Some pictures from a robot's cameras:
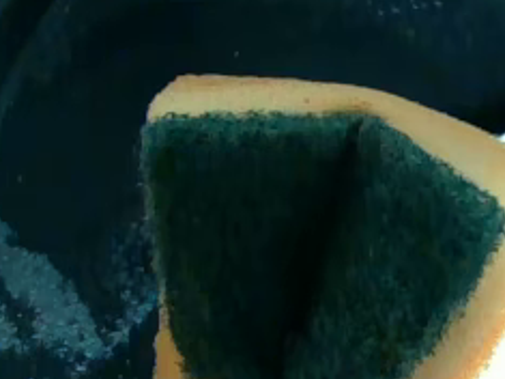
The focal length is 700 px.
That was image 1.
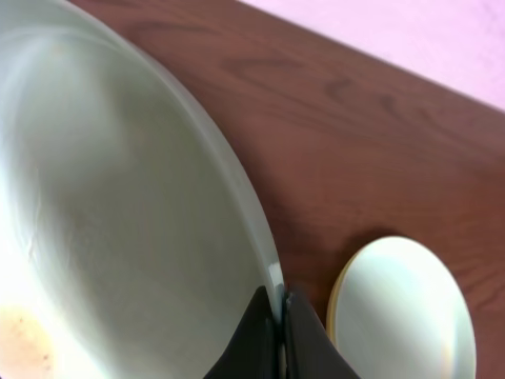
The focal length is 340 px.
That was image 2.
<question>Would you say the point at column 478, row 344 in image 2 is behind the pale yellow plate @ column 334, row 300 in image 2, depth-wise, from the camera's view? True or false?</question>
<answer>true</answer>
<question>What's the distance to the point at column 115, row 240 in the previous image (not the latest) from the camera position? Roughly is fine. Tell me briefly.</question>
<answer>25cm, roughly.</answer>
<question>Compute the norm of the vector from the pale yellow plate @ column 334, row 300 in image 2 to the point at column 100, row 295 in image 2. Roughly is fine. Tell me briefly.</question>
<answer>Looks like 21cm.</answer>
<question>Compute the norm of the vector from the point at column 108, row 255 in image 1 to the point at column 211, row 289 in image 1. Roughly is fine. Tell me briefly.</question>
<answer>~17cm</answer>
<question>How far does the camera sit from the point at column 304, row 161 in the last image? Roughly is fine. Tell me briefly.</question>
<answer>It's 38cm away.</answer>
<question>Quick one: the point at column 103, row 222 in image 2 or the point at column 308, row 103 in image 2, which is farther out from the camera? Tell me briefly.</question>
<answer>The point at column 308, row 103 in image 2 is the more distant one.</answer>
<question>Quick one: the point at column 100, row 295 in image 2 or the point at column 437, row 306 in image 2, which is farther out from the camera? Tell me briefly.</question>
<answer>Probably the point at column 437, row 306 in image 2.</answer>
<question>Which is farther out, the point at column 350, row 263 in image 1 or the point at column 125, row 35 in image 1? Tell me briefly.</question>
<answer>The point at column 125, row 35 in image 1 is deeper.</answer>
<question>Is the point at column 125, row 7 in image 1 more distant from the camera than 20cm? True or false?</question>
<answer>true</answer>
